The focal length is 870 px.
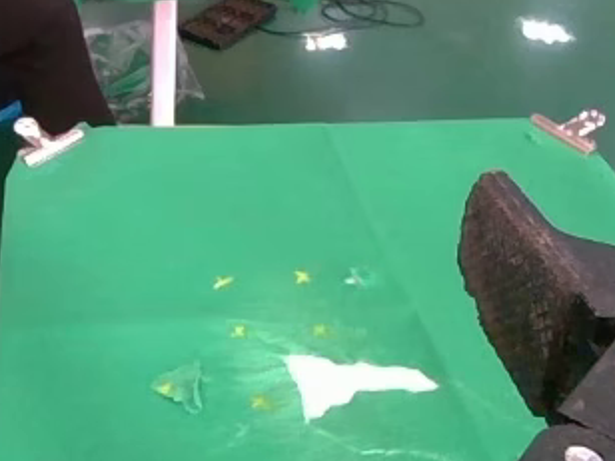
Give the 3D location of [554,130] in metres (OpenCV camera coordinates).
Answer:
(0.254, -0.109, 0.996)

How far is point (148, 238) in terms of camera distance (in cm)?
77.7

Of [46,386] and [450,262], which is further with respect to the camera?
[450,262]

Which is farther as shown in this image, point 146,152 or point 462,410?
point 146,152

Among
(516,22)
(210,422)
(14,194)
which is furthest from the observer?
(516,22)

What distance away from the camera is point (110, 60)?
7.650 ft

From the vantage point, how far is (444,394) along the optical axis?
68.2 centimetres

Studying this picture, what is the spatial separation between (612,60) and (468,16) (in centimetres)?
42.0

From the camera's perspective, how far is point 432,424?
65.8 centimetres

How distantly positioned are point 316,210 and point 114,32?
1.769 metres

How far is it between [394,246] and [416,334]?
10.5 cm

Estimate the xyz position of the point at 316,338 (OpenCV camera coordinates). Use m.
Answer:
(0.003, 0.083, 0.708)

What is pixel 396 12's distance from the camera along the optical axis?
2771 mm

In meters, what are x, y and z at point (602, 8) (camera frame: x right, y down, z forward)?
(0.885, -0.692, 2.873)

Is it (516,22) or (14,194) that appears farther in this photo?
(516,22)

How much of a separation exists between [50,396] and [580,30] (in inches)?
96.42

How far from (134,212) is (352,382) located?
0.850ft

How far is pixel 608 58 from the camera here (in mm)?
2635

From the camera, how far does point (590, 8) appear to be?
2868 mm

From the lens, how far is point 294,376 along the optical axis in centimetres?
67.5

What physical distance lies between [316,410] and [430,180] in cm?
32.3

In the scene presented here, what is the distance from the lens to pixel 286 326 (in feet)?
2.342

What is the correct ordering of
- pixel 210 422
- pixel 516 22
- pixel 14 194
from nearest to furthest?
1. pixel 210 422
2. pixel 14 194
3. pixel 516 22
